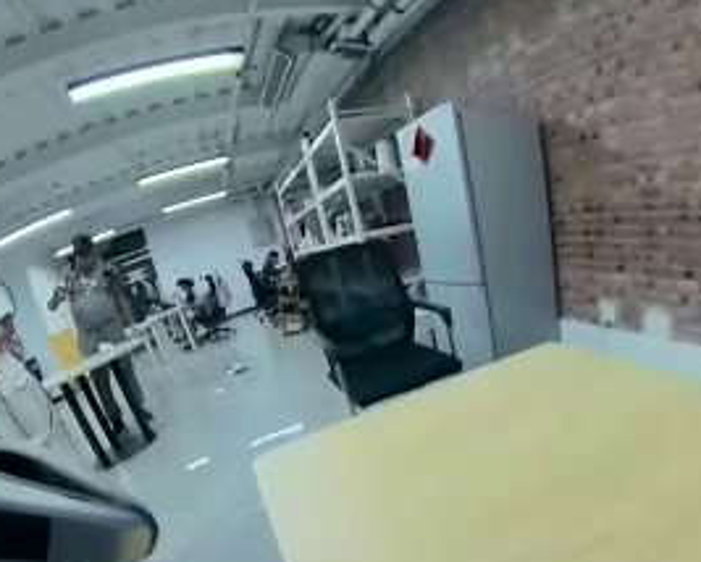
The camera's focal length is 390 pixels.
Less than 20 feet from the camera: is that where point (229, 426) is?
yes
What is the direct line distance between point (568, 332) and point (592, 111)? Roughly is fine.
around 4 feet
Determine whether point (292, 429) or point (568, 332) is closer to the camera.
point (568, 332)
Depth check: which is nearer the camera, point (592, 111) or point (521, 103)?
point (592, 111)
how far is it point (686, 329) to point (292, 429)
Roughly is fine.
around 7 feet
Measure the straight-line distance from point (439, 221) to point (229, 426). Roughly is fine.
around 6 feet
If I'm looking through this camera, how far away is point (439, 221)? Roughly is fine.
around 6 feet
From where this photo was taken, how far away is point (686, 329)? Roughly is fine.
around 4 feet
